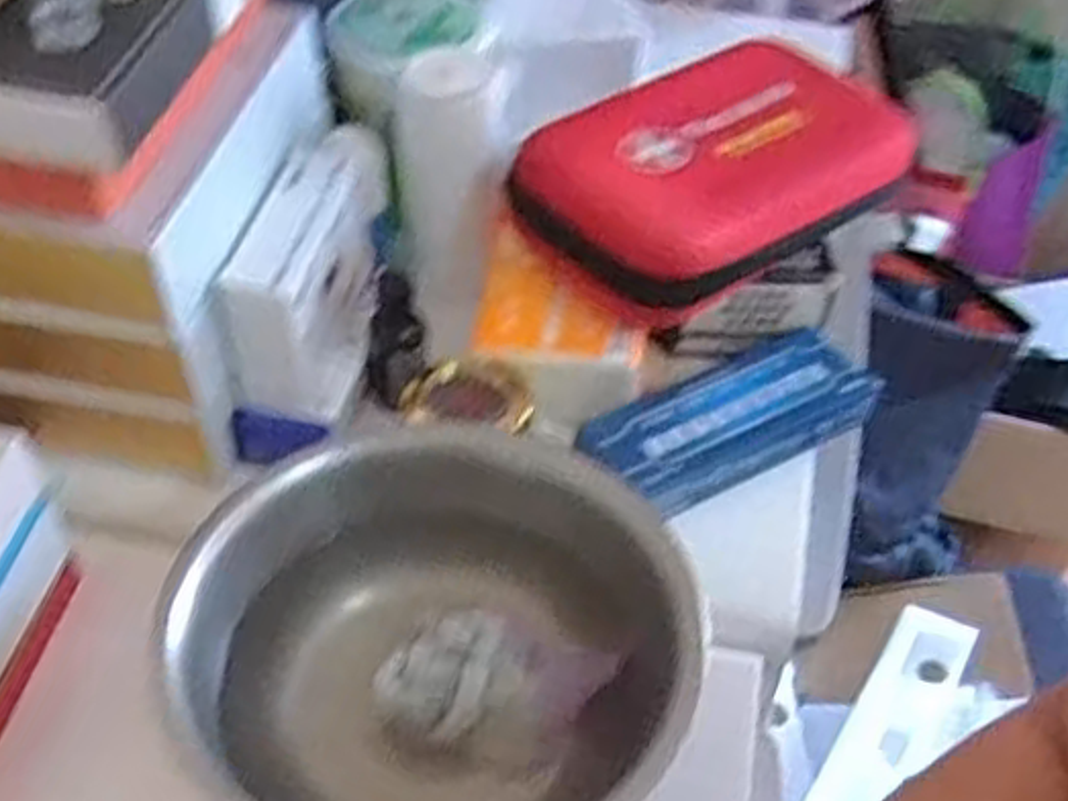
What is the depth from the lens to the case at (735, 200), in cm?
60.7
